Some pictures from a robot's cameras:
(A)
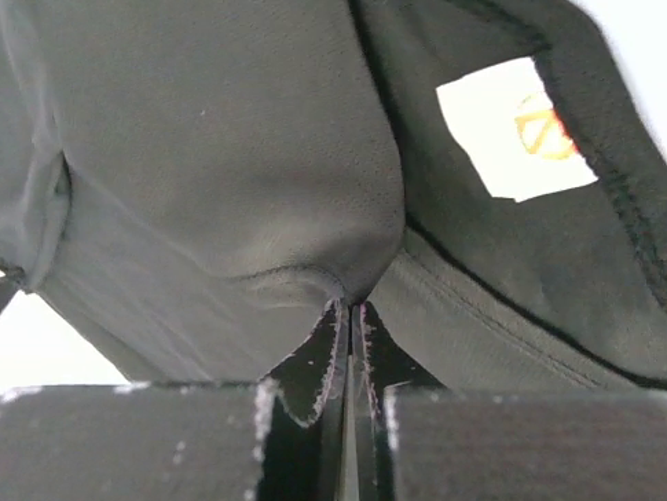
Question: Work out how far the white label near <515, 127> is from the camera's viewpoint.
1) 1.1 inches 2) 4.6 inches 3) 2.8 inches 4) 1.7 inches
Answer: 2

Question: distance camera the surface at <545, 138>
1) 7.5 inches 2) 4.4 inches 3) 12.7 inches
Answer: 2

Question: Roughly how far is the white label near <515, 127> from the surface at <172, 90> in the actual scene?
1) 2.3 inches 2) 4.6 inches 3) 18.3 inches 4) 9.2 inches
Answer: 2

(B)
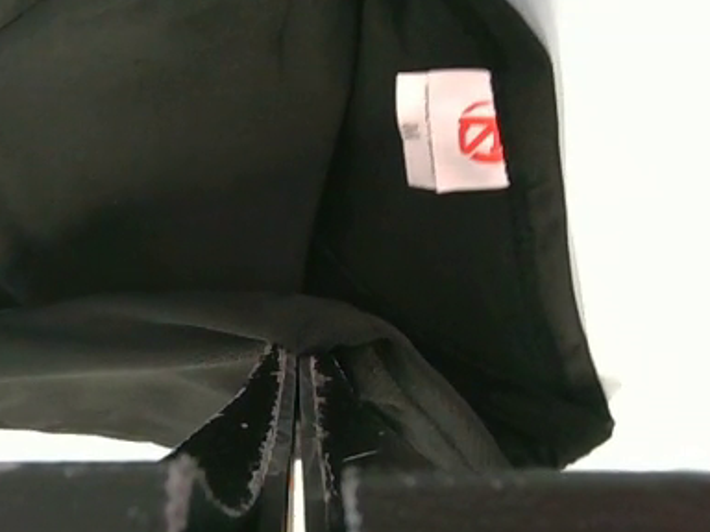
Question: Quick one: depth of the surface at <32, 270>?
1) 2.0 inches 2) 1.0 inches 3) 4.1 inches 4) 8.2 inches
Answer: 4

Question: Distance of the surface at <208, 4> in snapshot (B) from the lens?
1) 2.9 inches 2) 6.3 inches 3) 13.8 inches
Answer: 2

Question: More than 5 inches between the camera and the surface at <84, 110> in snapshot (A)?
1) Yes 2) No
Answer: 1

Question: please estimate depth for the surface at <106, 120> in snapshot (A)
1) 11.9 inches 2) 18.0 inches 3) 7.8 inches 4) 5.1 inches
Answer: 3

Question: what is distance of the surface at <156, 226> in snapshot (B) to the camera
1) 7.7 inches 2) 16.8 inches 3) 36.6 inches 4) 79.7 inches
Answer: 1

